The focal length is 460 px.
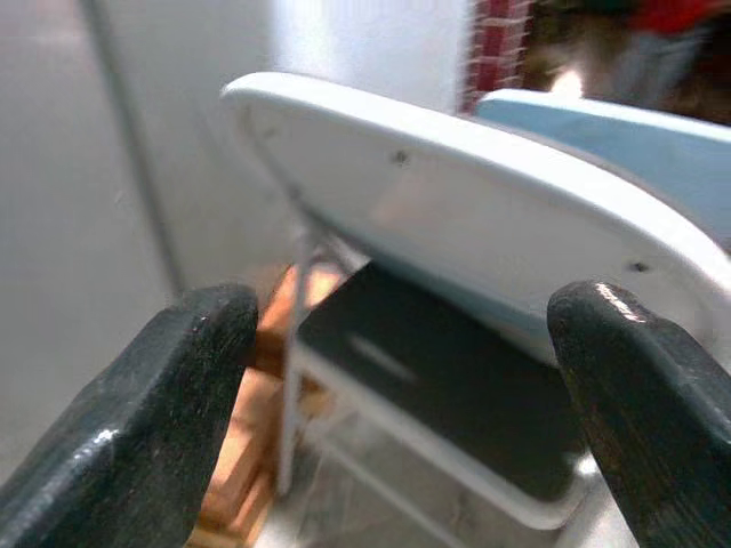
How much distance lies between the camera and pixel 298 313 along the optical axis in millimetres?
628

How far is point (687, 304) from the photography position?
0.238 m

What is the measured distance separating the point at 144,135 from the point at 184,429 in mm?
487

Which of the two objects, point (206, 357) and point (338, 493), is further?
point (338, 493)

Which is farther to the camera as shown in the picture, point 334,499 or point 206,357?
point 334,499

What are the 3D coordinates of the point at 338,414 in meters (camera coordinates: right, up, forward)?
(-0.053, -0.319, 1.002)

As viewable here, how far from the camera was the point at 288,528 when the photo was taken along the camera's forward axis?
0.811 metres

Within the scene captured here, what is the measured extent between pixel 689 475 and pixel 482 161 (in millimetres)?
208

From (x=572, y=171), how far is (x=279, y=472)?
0.804 m

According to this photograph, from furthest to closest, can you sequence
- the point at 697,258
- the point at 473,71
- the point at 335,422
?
the point at 335,422, the point at 473,71, the point at 697,258

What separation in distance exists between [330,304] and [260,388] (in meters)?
0.252

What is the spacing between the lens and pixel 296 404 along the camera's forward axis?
2.461 feet

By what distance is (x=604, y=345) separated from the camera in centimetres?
8.0

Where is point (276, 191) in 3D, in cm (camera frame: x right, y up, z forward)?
(-9.7, 8.6, 51.9)

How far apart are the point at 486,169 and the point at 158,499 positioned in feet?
0.752

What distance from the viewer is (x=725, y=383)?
0.063 metres

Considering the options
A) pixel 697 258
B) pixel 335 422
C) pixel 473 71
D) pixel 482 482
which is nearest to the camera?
pixel 697 258

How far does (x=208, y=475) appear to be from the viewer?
0.079m

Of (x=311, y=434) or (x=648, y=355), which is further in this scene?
(x=311, y=434)

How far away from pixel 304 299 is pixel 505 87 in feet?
1.448

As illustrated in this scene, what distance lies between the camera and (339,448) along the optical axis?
913 mm

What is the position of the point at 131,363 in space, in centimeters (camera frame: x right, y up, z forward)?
(-3.3, -1.4, 6.6)

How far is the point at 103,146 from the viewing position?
1.398 feet
